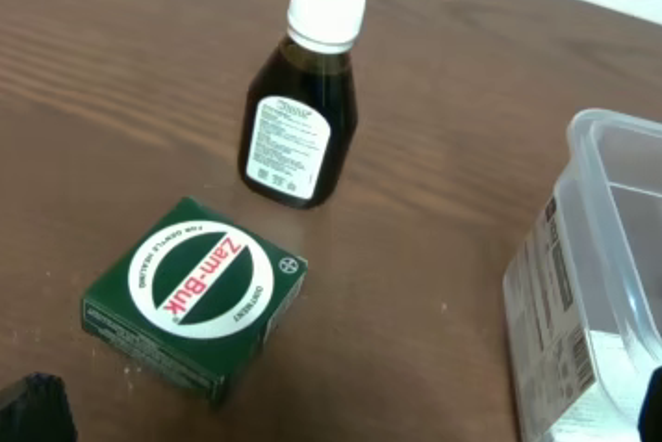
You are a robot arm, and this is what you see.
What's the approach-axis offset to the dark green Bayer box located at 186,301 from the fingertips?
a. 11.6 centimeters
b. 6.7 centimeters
a. 11.6 centimeters
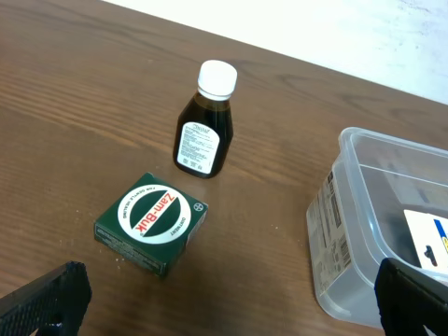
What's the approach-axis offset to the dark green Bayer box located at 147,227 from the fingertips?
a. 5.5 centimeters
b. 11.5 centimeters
b. 11.5 centimeters
